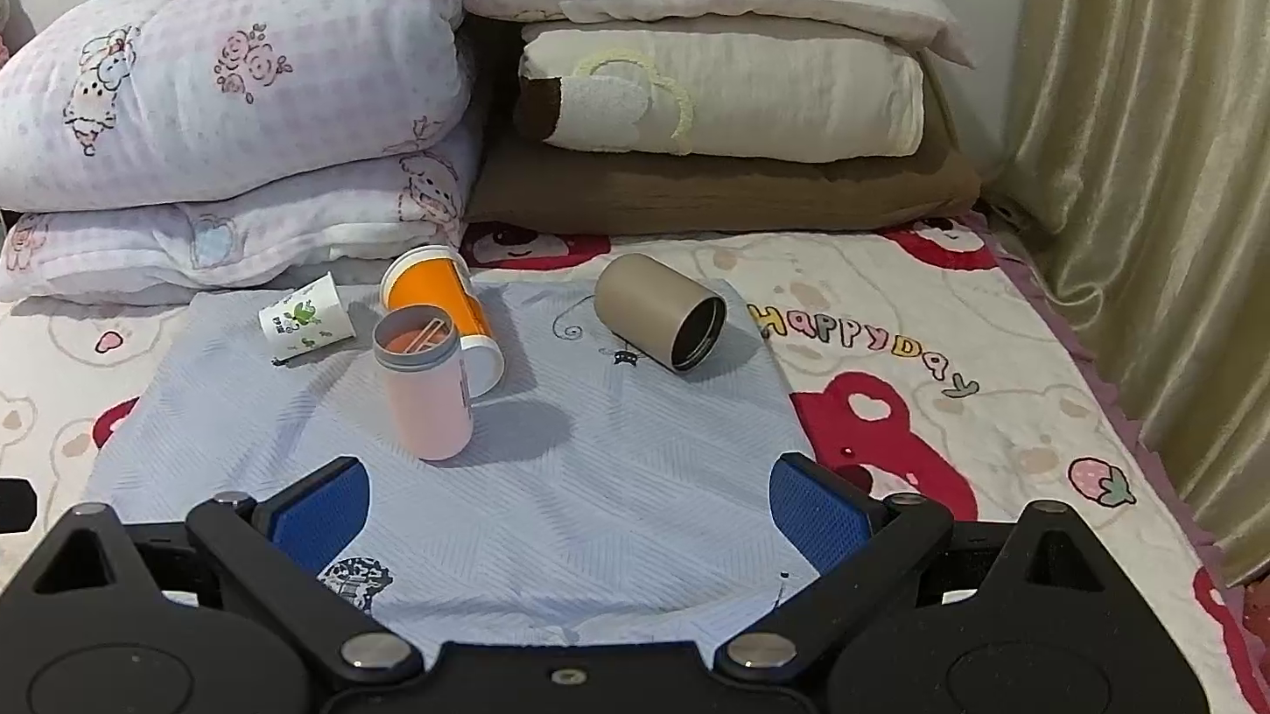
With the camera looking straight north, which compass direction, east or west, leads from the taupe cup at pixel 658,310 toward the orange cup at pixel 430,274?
west
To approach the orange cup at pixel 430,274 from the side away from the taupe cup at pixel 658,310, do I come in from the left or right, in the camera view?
left
